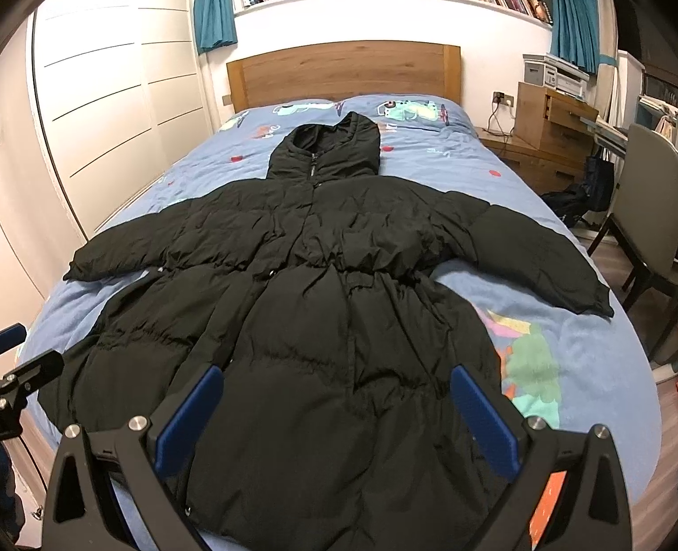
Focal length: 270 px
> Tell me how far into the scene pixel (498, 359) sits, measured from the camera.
0.215 m.
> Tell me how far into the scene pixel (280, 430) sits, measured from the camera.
0.186 m.
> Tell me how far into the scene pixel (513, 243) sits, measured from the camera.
0.366 m.
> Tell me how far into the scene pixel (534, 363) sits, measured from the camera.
0.256 m.
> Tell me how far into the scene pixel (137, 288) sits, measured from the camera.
0.356 m.
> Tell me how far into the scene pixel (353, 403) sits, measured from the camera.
0.211 m.
